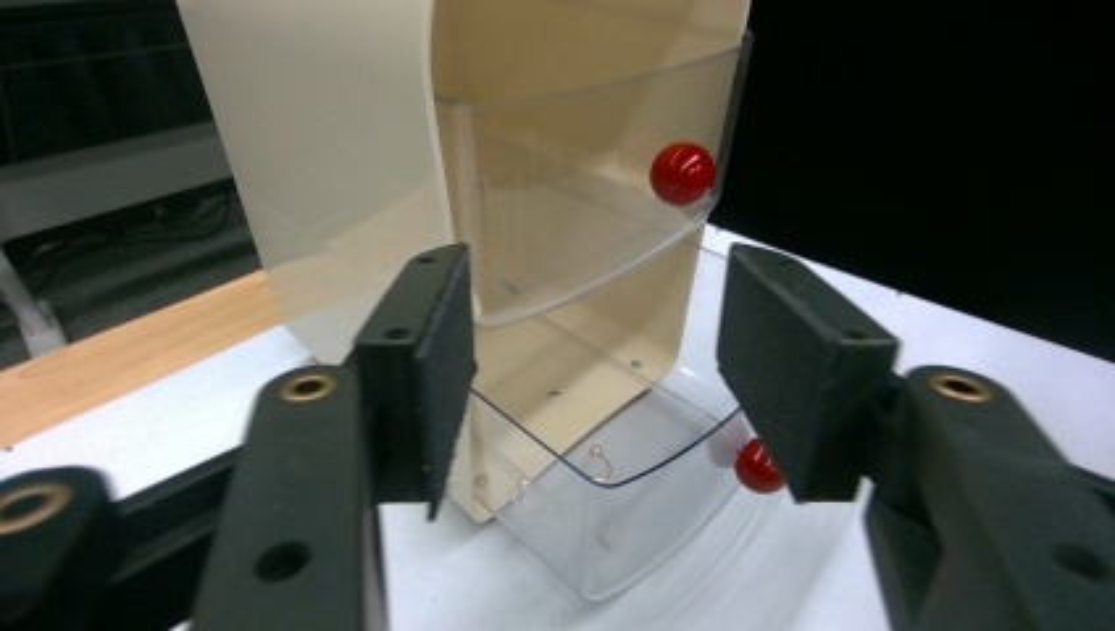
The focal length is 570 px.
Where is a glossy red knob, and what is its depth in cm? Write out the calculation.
Location: (682, 169)
Edge pixels: (650, 173), (713, 173)
Apparent span = 713 − 650 = 63 px
Physical span ≈ 1.7 cm
Depth = focal length × physical span ÷ apparent span = 570 × 1.7 ÷ 63 = 15.4 cm
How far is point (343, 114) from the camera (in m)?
0.143
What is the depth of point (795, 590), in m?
0.200
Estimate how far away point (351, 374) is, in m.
0.073
